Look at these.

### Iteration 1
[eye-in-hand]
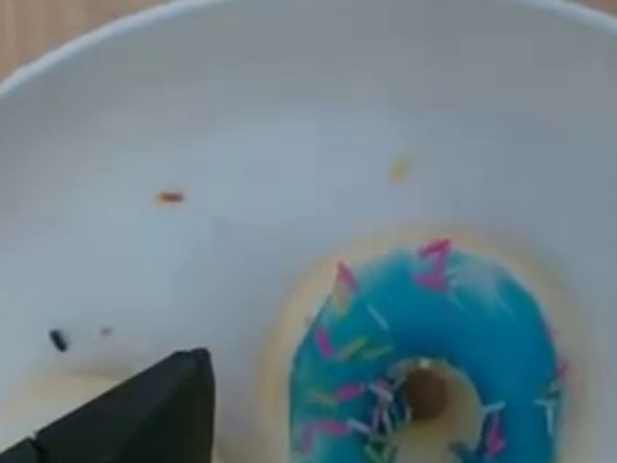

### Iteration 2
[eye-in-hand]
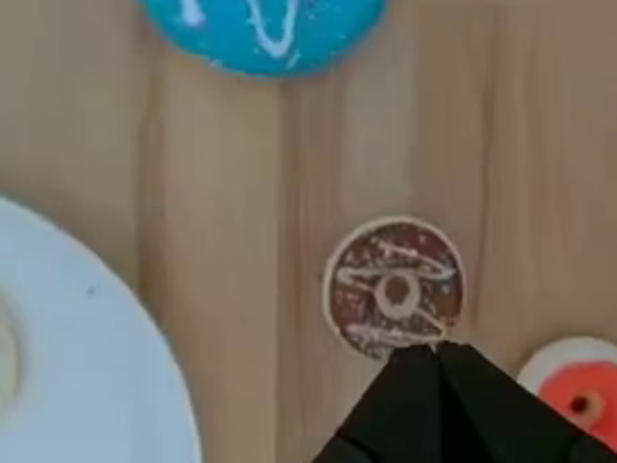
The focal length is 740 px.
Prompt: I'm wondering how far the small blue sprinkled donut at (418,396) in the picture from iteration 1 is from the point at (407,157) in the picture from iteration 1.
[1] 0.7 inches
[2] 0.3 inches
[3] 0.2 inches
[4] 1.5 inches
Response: [4]

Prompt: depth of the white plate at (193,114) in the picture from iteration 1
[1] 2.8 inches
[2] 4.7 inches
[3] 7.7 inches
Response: [2]

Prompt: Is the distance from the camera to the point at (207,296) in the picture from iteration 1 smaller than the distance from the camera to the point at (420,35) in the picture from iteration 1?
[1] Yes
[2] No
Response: [2]

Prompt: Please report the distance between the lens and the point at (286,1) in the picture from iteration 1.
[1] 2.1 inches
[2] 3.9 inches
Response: [2]

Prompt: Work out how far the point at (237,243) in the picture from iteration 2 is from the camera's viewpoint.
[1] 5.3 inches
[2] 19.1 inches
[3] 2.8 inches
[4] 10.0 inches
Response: [4]

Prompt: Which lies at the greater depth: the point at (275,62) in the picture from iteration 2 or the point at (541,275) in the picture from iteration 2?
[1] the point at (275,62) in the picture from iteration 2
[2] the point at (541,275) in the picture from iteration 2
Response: [2]

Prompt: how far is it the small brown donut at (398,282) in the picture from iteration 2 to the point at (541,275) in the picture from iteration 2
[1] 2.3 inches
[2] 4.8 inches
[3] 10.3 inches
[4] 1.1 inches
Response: [1]

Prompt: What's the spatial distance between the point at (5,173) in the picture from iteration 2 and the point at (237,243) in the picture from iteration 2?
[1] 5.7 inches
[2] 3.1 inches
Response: [2]

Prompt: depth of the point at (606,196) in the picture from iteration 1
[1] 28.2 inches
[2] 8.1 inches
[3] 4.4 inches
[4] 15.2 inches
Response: [3]

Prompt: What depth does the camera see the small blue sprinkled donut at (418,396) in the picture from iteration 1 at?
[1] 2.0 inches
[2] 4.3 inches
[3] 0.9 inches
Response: [2]

